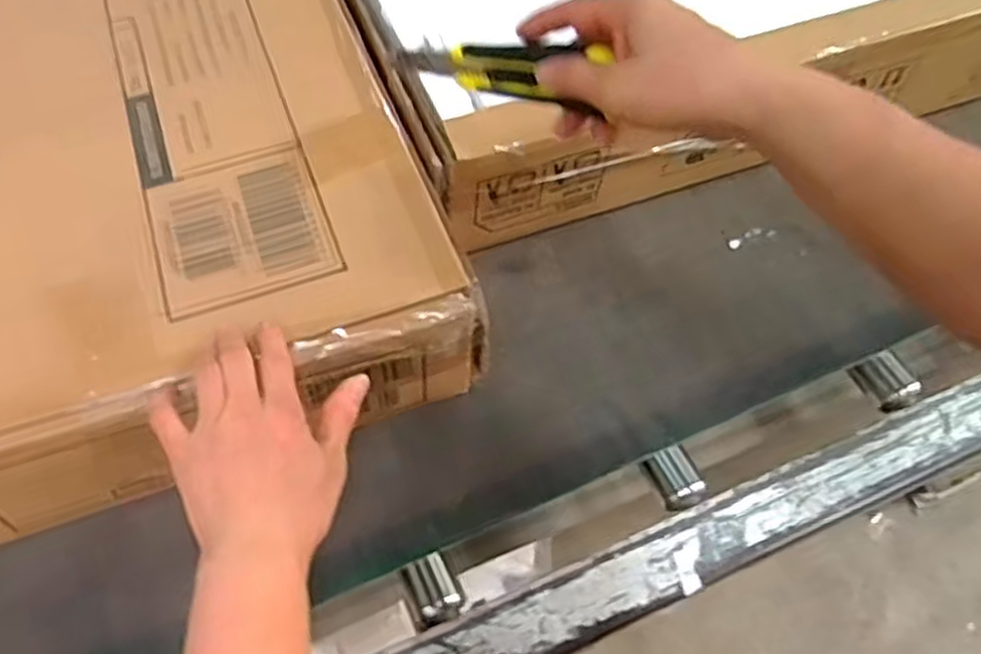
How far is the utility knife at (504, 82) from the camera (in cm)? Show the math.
Edges: (402, 68), (585, 104)
True size across the line of sight ≈ 11.2 cm
Size in pixels = √((585 - 402)² + (104 - 68)²) = 187 px
Focal length ≈ 780 px
Depth = focal length · true size / size in pixels = 780 · 11.2 / 187 = 46.7 cm
